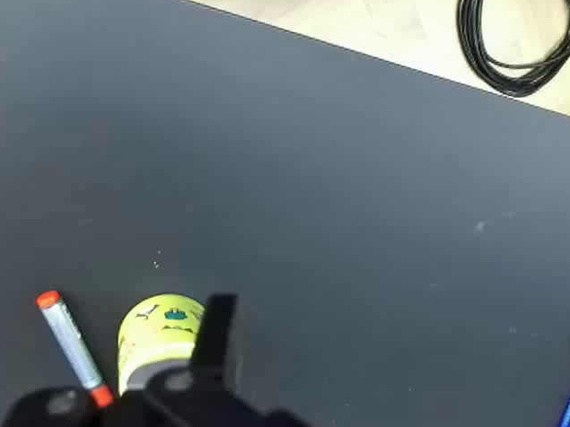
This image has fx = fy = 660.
- Give the depth of the surface at (66,300) relative to the camera.
- 54.7 cm
- Give the depth of the surface at (488,324) relative to the camera.
- 66.9 cm
- Give the depth of the mug at (154,322) relative to the camera.
- 51.7 cm
- Give the depth of the surface at (517,6) relative to the camera.
- 142.0 cm
- Give the depth of the surface at (487,122) relative to the camera.
- 60.4 cm
- Give the depth of the surface at (534,363) relative to the camera.
- 70.0 cm
- i need the depth for the surface at (258,51)
- 53.3 cm
